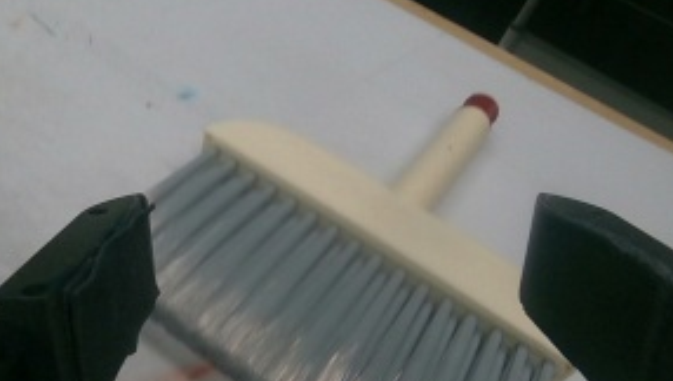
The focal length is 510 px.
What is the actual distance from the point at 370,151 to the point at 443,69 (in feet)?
0.49

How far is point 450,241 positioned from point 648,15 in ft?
4.93

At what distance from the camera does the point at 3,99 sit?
0.672 ft

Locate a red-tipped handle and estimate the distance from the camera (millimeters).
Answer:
(445, 149), 254 millimeters

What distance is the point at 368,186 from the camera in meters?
0.21

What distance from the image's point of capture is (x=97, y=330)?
70 mm

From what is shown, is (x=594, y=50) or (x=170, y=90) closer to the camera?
(x=170, y=90)

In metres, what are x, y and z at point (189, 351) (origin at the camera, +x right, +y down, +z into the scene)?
(-0.045, 0.050, 0.153)

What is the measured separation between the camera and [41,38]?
0.805 ft

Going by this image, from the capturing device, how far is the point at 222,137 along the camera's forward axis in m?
0.20

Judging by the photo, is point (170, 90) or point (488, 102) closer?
point (170, 90)

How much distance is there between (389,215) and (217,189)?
0.215 ft

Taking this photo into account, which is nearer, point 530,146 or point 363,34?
point 530,146

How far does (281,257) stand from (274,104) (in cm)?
12.1

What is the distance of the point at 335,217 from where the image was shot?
190 millimetres

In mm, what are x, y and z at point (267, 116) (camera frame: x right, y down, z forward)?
(-36, -38, 263)

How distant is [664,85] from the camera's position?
1454 millimetres

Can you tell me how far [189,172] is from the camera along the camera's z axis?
0.19 meters
